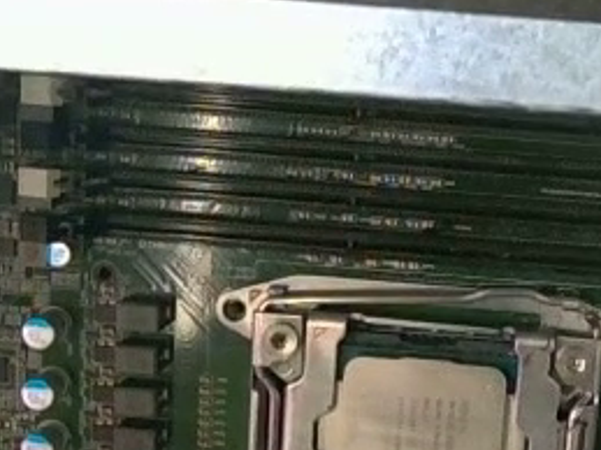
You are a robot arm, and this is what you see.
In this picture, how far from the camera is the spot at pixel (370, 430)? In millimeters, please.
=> Approx. 221 millimeters
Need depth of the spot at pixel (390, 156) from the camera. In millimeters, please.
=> Approx. 218 millimeters
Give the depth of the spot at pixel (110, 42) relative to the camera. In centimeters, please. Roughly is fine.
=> Approx. 7 centimeters
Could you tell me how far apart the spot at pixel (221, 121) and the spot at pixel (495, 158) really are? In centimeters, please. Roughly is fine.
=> Approx. 7 centimeters
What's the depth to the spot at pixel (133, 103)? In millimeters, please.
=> Approx. 227 millimeters
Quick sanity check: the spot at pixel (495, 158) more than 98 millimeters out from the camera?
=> Yes
